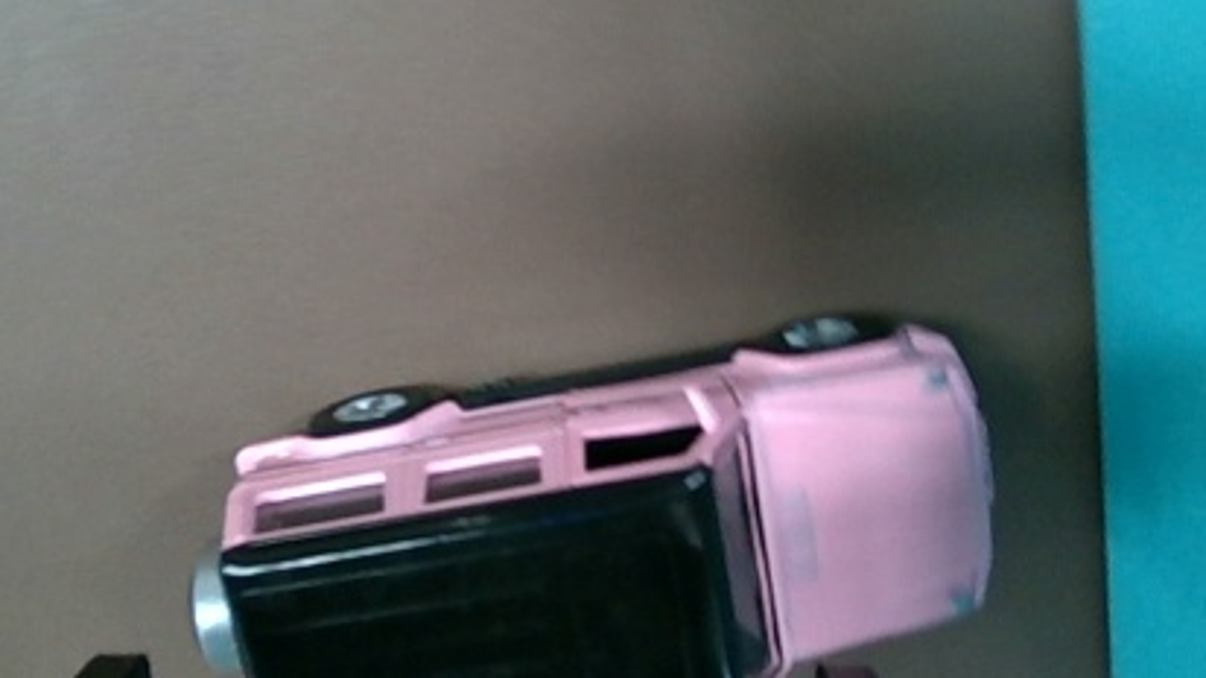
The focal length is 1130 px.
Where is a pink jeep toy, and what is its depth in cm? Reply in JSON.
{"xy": [497, 577], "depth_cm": 15.4}
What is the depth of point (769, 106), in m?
0.194
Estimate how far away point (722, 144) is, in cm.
19.5
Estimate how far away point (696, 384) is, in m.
0.176
